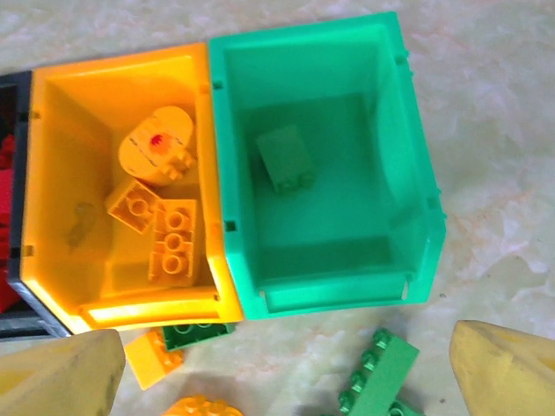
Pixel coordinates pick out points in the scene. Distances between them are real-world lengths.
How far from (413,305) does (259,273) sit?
11.7 cm

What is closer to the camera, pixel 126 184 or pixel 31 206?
pixel 31 206

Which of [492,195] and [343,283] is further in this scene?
[492,195]

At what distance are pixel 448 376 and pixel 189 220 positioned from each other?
0.711 feet

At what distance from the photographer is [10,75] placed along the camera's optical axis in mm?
232

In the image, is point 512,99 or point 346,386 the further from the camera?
point 512,99

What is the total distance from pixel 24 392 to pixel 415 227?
19.1cm

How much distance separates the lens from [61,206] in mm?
225

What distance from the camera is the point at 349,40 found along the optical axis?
217mm

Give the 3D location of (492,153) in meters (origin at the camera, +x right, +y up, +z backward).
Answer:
(0.169, 0.043, -0.265)

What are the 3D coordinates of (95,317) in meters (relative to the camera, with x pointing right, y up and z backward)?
(-0.122, -0.073, -0.229)

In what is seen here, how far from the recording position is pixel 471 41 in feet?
0.935

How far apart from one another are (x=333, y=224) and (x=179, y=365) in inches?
6.17

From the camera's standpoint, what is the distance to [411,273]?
0.212 m

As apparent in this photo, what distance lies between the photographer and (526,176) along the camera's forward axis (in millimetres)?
260

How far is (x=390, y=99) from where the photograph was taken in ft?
0.716

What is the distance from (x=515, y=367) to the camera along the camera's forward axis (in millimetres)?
68

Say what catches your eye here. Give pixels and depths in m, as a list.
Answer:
- green bin (416, 172): 0.191 m
- orange bin (119, 71): 0.225 m
